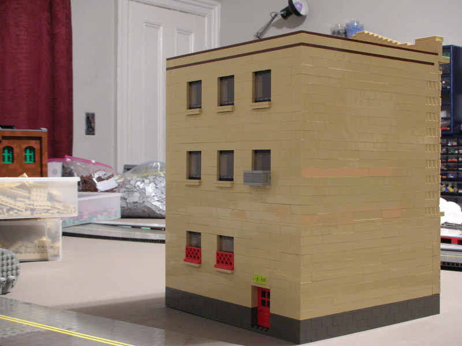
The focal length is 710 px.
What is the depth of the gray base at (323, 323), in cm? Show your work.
Endpoints: (167, 306), (439, 313)
True span ≈ 35.4 cm
Span in the image = √((439 − 167)² + (313 − 306)²) = 272 px
Distance from the camera = focal length × true span / span in the image = 710 × 35.4 / 272 = 92.4 cm
